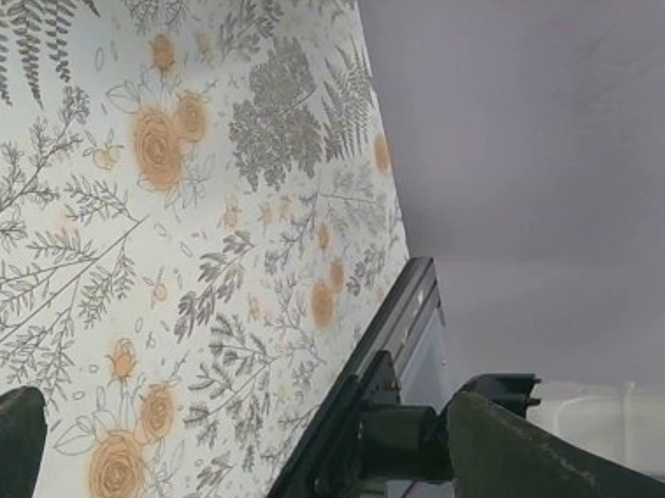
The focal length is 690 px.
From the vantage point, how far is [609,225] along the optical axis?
0.743m

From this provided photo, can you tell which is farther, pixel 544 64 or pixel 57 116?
pixel 544 64

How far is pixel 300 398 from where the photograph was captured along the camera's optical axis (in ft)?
1.648

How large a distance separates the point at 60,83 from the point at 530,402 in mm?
393

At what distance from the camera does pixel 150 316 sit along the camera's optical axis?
0.352 metres

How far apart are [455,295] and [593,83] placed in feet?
0.893

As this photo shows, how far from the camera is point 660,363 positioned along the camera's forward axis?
791mm

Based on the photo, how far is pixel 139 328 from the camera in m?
0.343

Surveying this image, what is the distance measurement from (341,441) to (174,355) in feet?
0.736

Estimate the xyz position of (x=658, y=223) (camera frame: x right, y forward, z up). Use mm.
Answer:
(321, 726, 23)

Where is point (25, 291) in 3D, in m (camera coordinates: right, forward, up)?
(-0.129, 0.277, -0.018)

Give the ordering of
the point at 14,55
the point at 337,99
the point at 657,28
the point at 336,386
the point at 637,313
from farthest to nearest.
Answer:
the point at 637,313 → the point at 657,28 → the point at 337,99 → the point at 336,386 → the point at 14,55

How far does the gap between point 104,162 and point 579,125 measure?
51.9 centimetres

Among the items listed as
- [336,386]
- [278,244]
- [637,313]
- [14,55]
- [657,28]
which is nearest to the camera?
[14,55]

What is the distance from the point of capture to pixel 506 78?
709 millimetres

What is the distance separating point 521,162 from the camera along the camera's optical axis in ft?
2.433

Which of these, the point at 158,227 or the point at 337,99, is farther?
the point at 337,99

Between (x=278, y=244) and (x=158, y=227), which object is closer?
(x=158, y=227)

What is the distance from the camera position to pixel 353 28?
0.666 m

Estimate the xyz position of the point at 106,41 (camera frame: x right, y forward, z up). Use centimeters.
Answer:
(-11.2, 34.1, 10.3)

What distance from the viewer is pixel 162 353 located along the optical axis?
0.358 m

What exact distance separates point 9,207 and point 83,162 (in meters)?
0.052

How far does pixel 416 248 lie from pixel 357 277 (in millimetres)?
211
